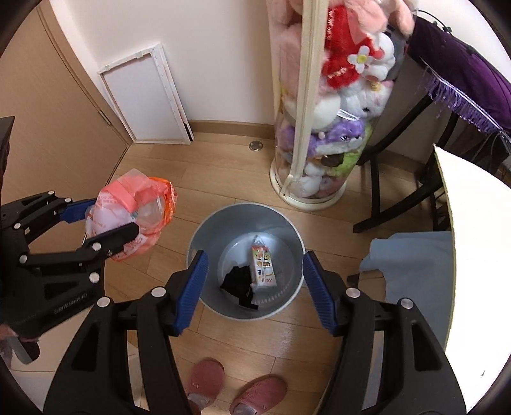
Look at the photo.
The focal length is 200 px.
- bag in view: YES
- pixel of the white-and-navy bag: No white-and-navy bag visible
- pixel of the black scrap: (238,282)
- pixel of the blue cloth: (415,265)
